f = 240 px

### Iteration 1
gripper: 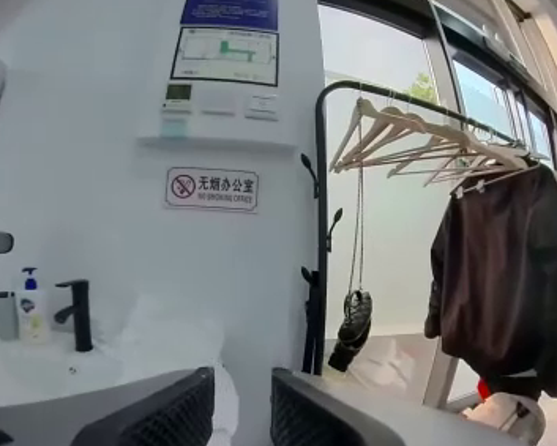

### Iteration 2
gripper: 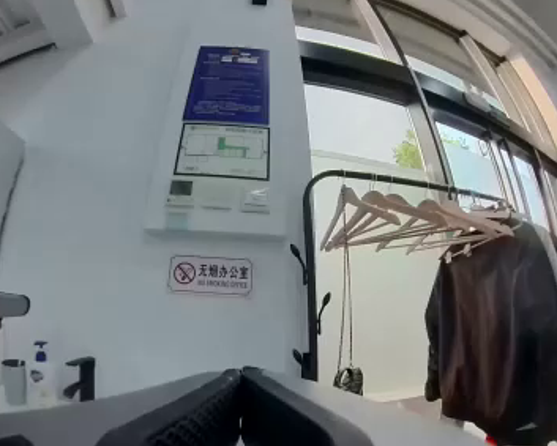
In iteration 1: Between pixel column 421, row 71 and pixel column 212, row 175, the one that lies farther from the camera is pixel column 421, row 71.
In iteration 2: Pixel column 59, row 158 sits 669 millimetres from the camera.
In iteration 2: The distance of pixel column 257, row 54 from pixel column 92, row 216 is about 935 millimetres.
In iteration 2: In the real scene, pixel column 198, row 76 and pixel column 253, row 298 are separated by 866 millimetres, point to point.
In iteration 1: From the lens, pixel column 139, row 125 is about 554 millimetres away.
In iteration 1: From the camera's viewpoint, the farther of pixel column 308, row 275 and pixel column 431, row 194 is pixel column 431, row 194.
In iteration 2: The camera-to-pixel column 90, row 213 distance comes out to 641 millimetres.
